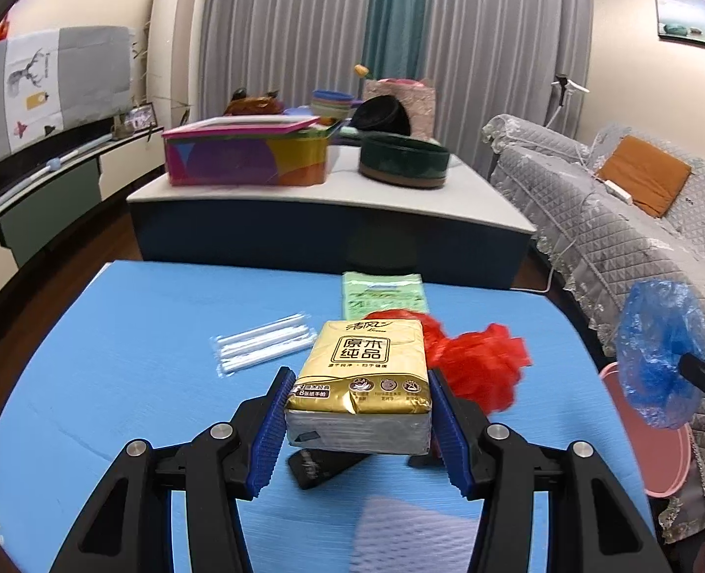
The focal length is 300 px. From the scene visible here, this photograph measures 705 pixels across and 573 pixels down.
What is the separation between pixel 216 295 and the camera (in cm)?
34.1

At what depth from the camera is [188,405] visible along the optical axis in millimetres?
222

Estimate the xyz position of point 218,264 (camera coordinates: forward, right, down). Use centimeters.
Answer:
(39.9, -19.0, -3.2)

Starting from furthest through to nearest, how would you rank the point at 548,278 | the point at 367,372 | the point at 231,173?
the point at 548,278 → the point at 231,173 → the point at 367,372

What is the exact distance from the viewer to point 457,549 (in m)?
0.126

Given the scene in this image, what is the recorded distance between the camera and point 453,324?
1.092 ft

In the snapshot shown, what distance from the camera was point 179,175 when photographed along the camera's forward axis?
36.4cm

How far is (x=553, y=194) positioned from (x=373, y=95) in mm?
779

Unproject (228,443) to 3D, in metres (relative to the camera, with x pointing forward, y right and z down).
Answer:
(0.067, -0.033, 0.041)

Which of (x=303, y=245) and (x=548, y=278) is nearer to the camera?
(x=303, y=245)

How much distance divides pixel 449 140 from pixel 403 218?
195.0cm

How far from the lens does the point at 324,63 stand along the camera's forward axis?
1634mm

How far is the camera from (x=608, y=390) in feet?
1.116

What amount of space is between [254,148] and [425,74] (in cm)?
190.6

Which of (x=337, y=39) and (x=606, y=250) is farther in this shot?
(x=337, y=39)

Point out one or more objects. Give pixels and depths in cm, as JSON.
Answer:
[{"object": "tissue pack", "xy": [361, 385], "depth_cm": 10.3}, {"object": "blue table", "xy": [116, 370], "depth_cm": 23.2}]

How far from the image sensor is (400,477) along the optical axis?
0.192 metres

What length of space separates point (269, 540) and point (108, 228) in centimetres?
165.9
